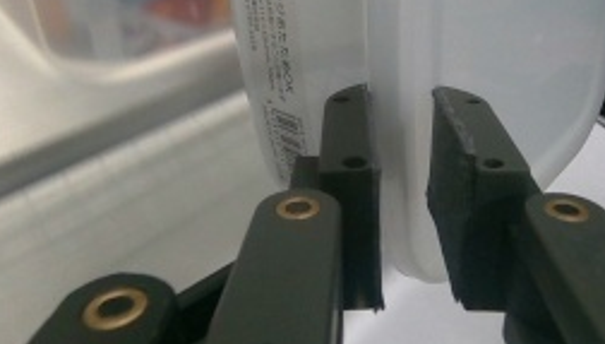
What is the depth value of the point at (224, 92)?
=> Roughly 19.6cm.
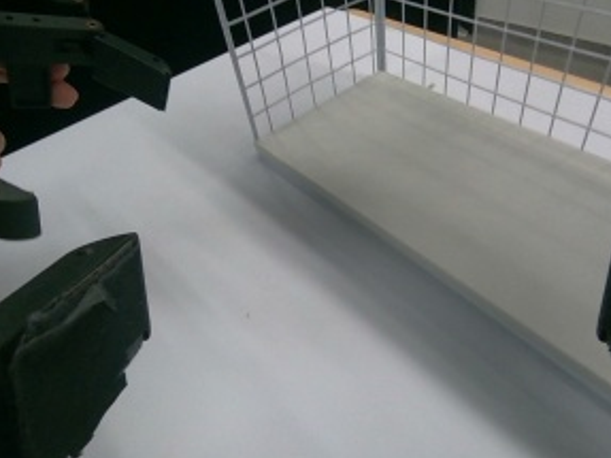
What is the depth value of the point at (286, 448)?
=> Roughly 23.5cm.
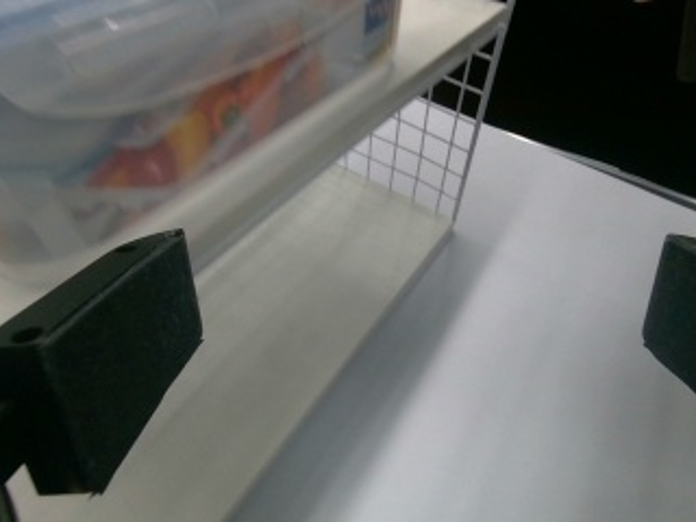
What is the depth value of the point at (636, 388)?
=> Roughly 33.3cm.
